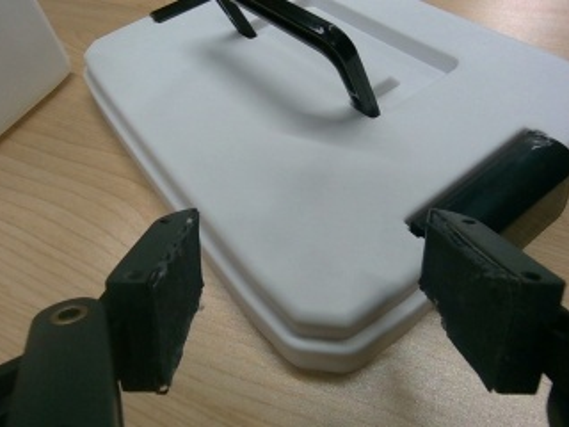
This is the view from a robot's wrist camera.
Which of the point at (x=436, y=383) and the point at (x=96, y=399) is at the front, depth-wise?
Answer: the point at (x=96, y=399)
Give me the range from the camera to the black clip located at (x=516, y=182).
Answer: 138 millimetres
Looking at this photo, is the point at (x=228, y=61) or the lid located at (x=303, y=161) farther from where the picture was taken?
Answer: the point at (x=228, y=61)
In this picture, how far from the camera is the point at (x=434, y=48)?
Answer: 192 millimetres
